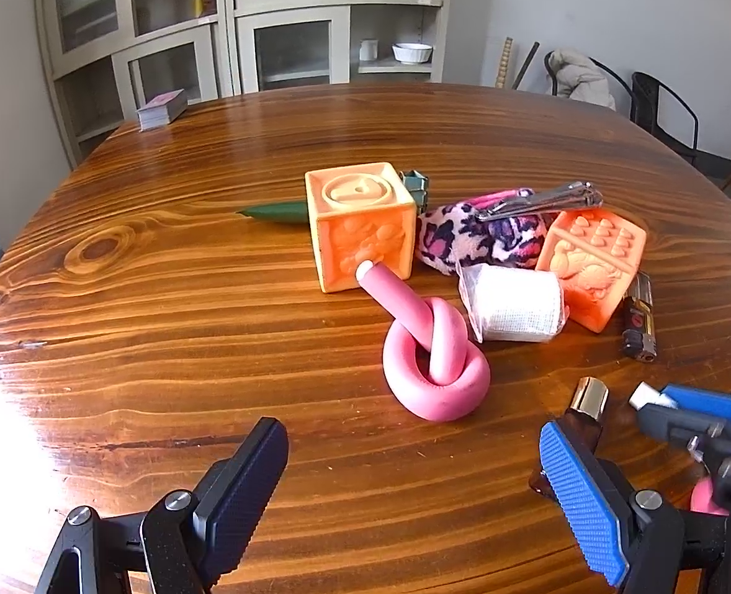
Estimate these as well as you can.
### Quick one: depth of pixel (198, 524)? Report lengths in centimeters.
6.5 cm

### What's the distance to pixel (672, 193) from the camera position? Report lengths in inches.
13.5 in

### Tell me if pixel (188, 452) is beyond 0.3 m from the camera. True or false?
False

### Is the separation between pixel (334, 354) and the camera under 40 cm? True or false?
True

